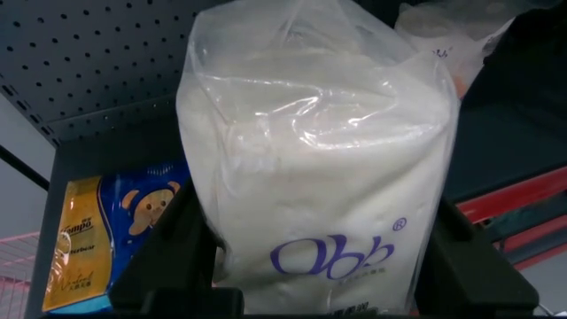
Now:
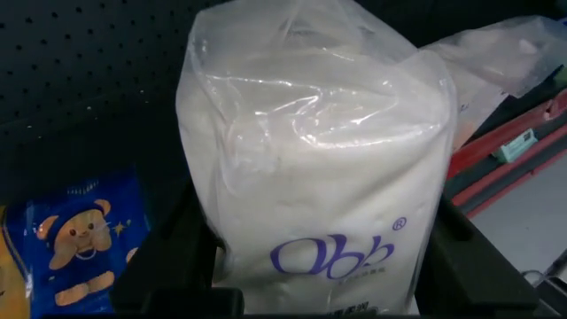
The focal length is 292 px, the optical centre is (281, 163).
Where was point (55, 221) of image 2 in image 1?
[136, 194]
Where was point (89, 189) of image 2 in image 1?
[165, 171]
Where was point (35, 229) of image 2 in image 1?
[121, 200]
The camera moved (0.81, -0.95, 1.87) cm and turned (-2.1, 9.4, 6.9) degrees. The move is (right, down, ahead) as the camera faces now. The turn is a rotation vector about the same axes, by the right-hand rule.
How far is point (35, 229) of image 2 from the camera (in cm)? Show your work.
Match in image 1: (121, 200)
Lens distortion: small
Without the rotation = (121, 200) rotated by (2.1, -9.4, -6.9) degrees = (59, 217)
Parallax in x = 59 - 35 = 24 px
Pixels from centre = 59 - 281 = -222 px
Depth = (focal length × move right - pixels from centre × move ahead) / parallax = (292 × 0.81 - (-222) × 1.87) / 24 = (236.52 - (-415.14)) / 24 = 651.66 / 24 = 27.2 cm
